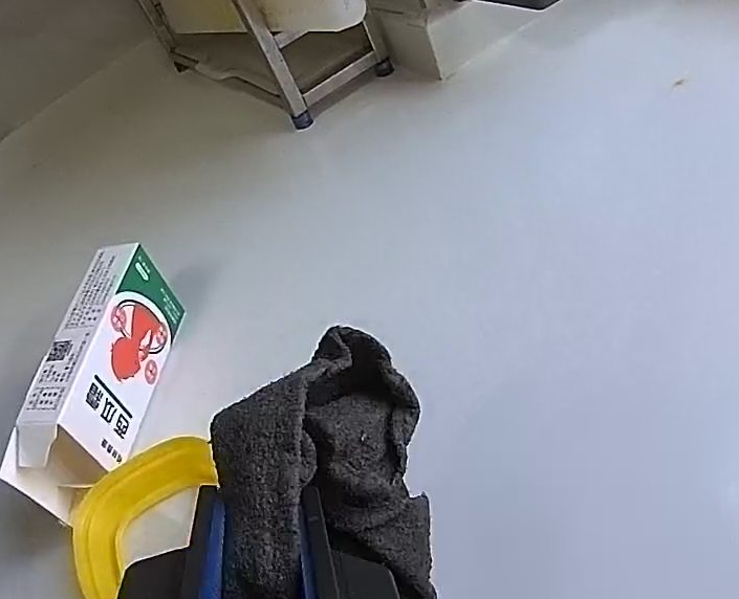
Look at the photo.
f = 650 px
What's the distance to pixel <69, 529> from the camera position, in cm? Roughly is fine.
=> 24 centimeters
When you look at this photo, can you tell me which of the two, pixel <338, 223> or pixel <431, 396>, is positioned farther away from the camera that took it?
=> Pixel <338, 223>
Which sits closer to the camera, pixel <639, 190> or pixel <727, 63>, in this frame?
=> Pixel <639, 190>
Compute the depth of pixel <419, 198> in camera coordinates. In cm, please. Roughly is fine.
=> 32 centimeters
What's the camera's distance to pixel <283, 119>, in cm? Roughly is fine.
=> 42 centimeters
